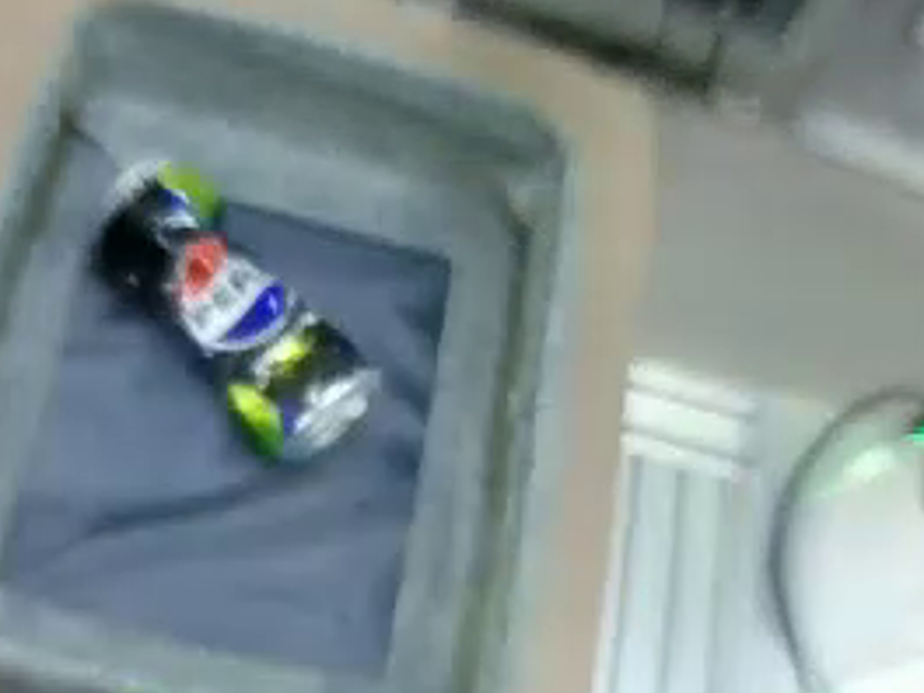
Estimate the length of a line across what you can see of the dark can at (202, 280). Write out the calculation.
Actual span ≈ 13.8 cm
Opposite edges: (116, 184), (340, 435)
Span in pixels = √((340 - 116)² + (435 - 184)²) = 336 px
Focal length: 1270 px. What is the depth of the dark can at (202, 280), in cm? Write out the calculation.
Depth = focal length × actual span / span in pixels = 1270 × 13.8 / 336 = 52.2 cm
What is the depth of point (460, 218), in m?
0.570
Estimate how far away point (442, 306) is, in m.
0.567
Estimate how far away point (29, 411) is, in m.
0.519
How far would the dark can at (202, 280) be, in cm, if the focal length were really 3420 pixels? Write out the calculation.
Depth = focal length × actual span / span in pixels = 3420 × 13.8 / 336 = 140.5 cm
